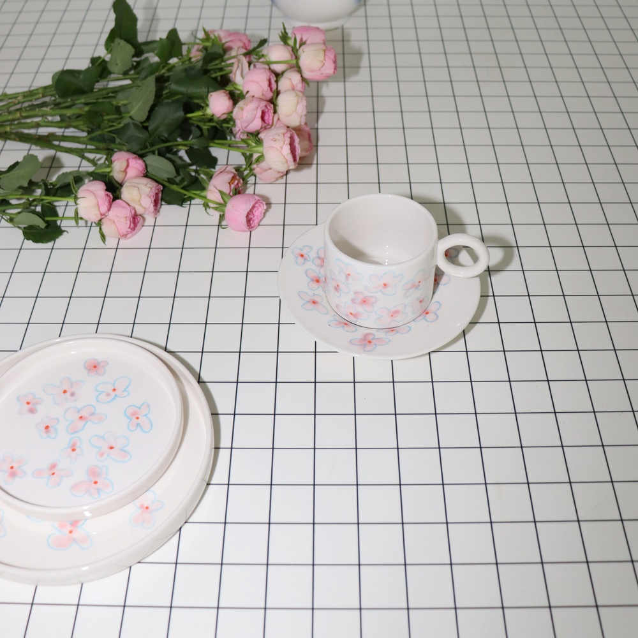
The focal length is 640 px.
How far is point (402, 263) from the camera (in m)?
0.67
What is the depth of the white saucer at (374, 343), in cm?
67.8
